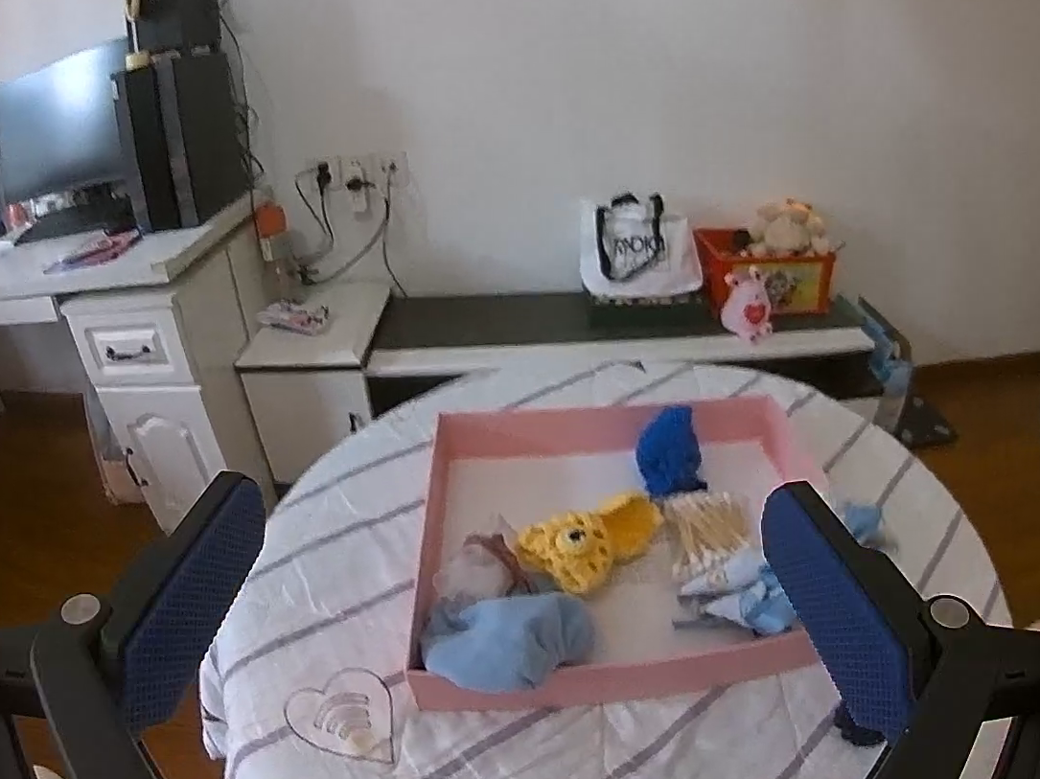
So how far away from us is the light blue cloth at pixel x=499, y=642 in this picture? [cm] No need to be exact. 29 centimeters
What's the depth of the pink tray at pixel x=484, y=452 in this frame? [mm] 549 millimeters
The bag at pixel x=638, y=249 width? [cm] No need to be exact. 30 centimeters
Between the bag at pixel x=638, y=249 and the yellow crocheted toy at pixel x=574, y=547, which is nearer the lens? the yellow crocheted toy
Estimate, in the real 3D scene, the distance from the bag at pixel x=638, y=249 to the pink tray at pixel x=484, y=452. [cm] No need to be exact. 106 centimeters
